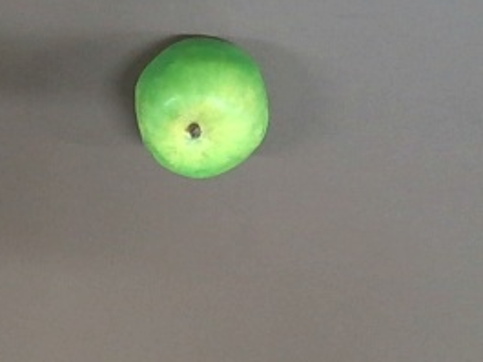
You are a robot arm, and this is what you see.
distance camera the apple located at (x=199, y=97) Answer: The depth is 39.2 centimetres.
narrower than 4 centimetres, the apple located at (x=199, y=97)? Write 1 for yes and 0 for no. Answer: 0
